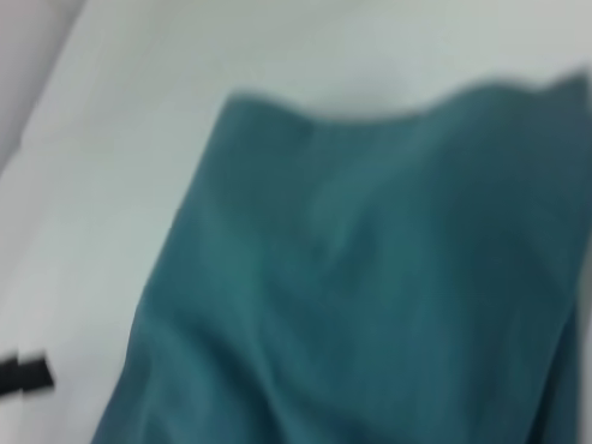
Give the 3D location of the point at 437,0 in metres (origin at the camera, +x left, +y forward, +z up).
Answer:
(-0.083, 0.436, 0.131)

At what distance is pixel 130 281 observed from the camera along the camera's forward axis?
53.5cm

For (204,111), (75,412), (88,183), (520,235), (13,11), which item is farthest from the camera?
(13,11)

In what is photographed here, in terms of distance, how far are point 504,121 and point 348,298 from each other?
98 mm

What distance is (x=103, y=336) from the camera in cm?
52.1

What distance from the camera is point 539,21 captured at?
368mm

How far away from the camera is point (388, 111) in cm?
41.7

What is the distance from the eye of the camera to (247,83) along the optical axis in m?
0.555

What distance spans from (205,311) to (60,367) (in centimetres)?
23.6

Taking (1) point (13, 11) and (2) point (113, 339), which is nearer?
(2) point (113, 339)

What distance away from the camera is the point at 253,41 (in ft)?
1.905

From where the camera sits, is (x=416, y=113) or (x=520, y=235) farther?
(x=416, y=113)

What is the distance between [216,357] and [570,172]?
172 mm

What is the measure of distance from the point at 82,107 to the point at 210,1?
8.64 inches

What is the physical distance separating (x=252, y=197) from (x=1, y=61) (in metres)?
0.709

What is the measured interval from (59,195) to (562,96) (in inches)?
21.59

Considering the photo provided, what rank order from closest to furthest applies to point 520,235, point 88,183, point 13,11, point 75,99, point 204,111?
1. point 520,235
2. point 204,111
3. point 88,183
4. point 75,99
5. point 13,11

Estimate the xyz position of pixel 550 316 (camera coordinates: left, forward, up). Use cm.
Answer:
(-9.2, 26.7, -3.4)

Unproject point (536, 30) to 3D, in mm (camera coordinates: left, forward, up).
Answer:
(-118, 367, 95)

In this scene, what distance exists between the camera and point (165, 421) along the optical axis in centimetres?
34.2

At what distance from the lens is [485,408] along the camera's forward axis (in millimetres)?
252

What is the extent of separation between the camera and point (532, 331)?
265 mm
